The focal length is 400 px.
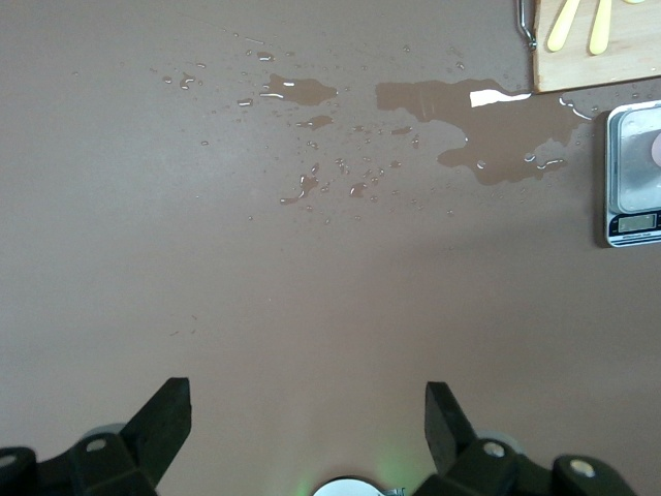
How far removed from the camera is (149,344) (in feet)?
2.17

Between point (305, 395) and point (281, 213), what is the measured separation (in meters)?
0.31

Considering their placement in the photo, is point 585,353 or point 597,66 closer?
point 597,66

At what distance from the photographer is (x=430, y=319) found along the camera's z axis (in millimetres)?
646

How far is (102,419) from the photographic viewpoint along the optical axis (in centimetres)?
69.3

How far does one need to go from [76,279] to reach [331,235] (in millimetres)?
414

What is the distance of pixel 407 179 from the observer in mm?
598

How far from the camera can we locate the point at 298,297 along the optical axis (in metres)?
0.64

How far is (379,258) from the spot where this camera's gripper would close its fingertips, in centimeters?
47.1

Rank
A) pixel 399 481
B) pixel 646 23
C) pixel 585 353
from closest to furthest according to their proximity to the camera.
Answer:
pixel 646 23 < pixel 585 353 < pixel 399 481

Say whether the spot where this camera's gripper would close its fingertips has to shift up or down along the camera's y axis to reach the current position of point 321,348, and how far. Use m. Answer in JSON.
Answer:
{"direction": "down", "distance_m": 0.096}

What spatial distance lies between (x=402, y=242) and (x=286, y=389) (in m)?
0.31

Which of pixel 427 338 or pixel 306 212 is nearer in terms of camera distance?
pixel 306 212

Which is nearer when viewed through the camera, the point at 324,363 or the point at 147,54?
the point at 147,54

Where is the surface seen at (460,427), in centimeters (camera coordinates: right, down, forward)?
(3.7, 5.1, 11.6)

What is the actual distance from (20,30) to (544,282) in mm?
855

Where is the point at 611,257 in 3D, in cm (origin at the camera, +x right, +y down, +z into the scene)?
(43.5, 0.9, 62.0)

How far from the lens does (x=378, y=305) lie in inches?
25.28

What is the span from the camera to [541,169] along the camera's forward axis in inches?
23.32

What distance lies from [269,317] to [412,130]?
0.36 m

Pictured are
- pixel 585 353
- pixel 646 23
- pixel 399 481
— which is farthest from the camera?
pixel 399 481

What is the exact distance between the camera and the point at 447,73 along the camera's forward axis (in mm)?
564

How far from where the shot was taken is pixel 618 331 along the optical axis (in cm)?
64.7

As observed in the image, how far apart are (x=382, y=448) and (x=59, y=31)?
81.9 cm

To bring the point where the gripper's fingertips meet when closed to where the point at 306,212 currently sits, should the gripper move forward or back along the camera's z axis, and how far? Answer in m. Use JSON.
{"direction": "forward", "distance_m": 0.446}

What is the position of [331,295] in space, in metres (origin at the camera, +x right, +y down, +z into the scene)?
(-0.004, 0.068, 0.639)

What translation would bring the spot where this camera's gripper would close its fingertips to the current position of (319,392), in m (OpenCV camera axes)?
(-0.014, 0.174, 0.512)
